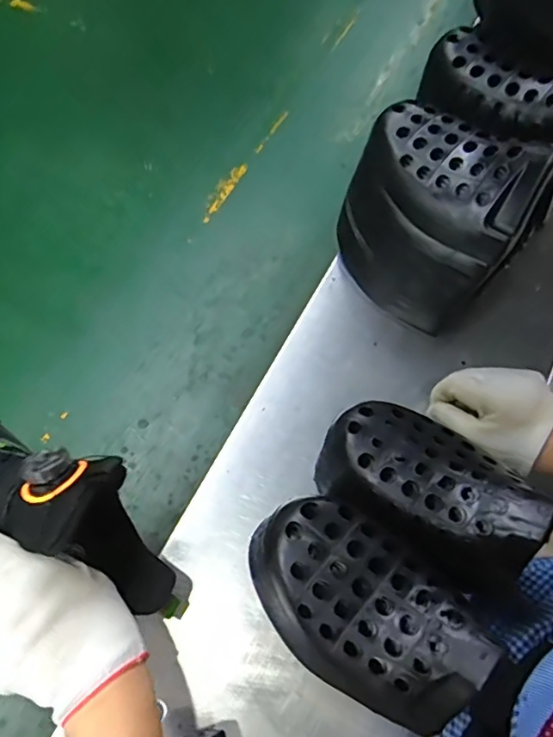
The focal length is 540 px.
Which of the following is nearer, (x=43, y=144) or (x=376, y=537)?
(x=376, y=537)

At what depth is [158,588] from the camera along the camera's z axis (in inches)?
14.26

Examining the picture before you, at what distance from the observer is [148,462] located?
1.626 feet

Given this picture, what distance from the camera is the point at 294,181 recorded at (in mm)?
667

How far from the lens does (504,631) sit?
389 mm

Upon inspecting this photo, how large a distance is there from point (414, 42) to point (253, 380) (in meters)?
0.562

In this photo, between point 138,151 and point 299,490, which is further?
point 138,151

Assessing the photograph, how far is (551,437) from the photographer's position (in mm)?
449

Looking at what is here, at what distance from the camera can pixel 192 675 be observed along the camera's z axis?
15.55 inches

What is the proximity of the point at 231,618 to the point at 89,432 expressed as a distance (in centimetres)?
21.6

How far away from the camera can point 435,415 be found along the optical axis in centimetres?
47.8

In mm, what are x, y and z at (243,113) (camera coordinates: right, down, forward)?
(-40, -307, 676)

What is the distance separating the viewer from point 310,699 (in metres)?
0.391

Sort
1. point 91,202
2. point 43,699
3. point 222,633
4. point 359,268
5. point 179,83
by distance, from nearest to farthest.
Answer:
point 43,699 → point 222,633 → point 359,268 → point 91,202 → point 179,83

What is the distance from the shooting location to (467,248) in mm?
450

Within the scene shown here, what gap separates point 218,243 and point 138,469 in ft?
0.884

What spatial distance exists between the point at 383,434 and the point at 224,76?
53.4cm

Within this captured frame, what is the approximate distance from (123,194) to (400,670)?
551mm

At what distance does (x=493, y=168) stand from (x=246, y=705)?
441 millimetres

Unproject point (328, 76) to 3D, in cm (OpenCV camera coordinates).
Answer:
(6.9, -38.8, 75.2)

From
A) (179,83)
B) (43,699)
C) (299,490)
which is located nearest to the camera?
(43,699)

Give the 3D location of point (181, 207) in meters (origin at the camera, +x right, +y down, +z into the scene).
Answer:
(-0.108, -0.182, 0.627)
